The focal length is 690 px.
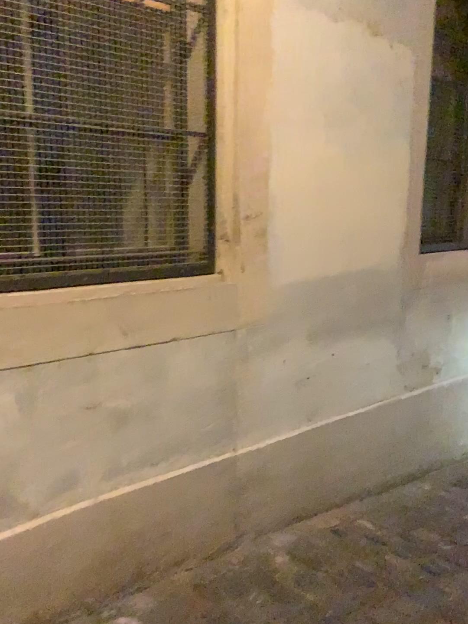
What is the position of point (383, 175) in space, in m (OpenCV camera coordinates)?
(0.61, -0.56, 2.89)

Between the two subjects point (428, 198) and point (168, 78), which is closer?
point (168, 78)

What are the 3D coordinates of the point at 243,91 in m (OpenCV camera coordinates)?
(0.03, -0.71, 2.25)

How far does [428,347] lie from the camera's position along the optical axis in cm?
335

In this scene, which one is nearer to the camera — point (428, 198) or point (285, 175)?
point (285, 175)

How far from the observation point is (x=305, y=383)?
265 centimetres

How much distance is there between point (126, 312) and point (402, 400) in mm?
1691

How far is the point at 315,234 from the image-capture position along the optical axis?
2.59 metres

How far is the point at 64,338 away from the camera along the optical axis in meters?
1.84

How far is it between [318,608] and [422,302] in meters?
1.65

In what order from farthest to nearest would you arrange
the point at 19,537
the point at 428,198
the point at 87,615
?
the point at 428,198, the point at 87,615, the point at 19,537

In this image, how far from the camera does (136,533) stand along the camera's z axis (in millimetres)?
2077

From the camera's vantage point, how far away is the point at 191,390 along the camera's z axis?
222 centimetres

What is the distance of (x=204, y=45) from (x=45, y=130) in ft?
2.13

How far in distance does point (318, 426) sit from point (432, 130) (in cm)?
160

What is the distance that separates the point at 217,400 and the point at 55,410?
64 centimetres

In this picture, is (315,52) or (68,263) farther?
(315,52)

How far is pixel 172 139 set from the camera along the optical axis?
7.18 ft

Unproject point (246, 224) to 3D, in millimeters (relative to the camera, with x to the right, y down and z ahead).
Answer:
(42, -291, 2318)

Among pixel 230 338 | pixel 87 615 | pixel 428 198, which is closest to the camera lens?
pixel 87 615

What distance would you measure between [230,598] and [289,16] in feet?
6.22

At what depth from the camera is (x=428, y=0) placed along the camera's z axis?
302 centimetres

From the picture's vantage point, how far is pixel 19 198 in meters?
1.82
